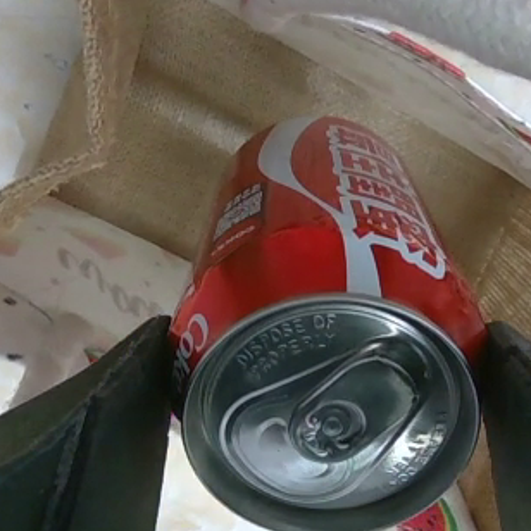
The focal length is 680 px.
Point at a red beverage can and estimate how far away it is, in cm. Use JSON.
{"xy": [335, 338], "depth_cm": 11.5}
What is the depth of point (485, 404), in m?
0.136
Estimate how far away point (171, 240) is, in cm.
33.2
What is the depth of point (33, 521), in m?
0.074
